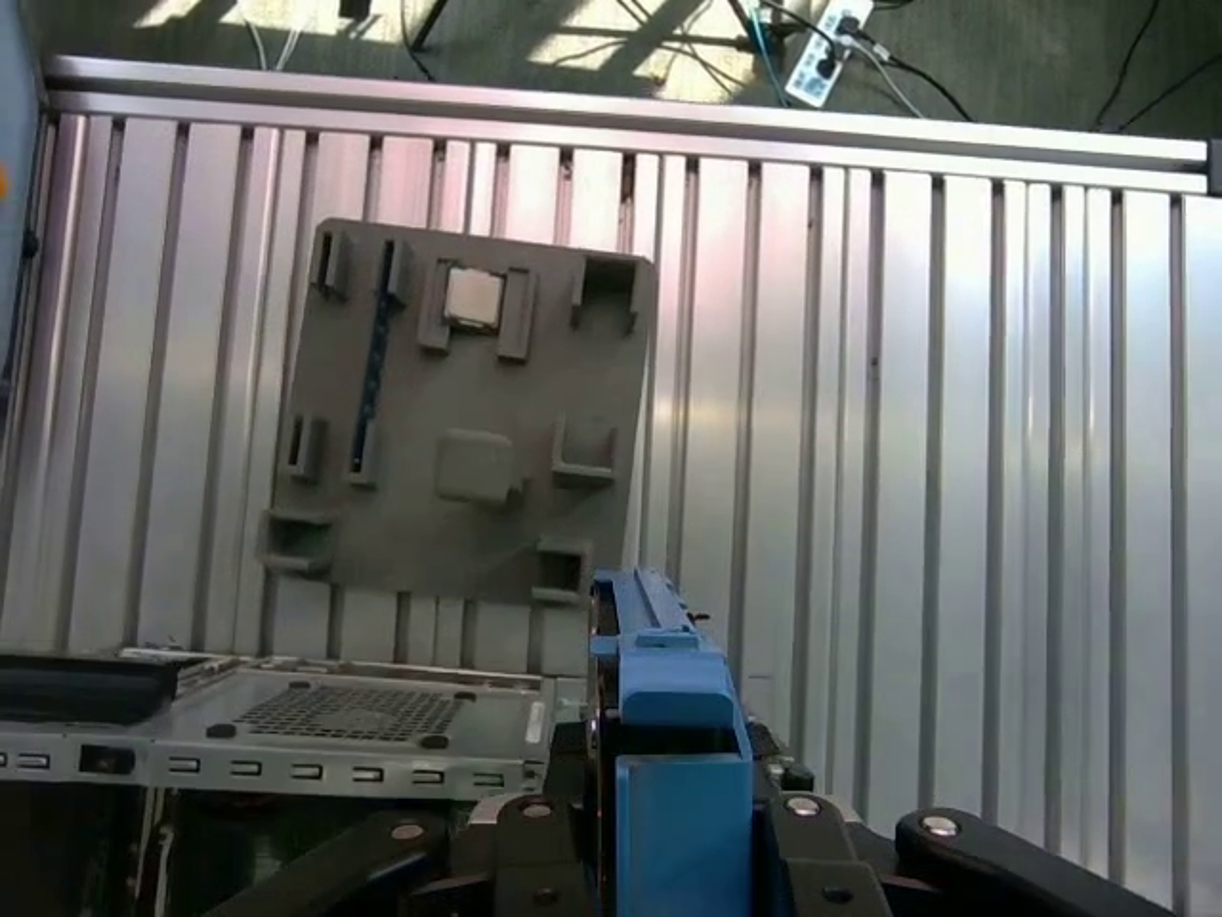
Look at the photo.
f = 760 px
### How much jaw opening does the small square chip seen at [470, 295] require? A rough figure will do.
3cm.

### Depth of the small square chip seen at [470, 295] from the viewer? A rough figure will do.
45cm.

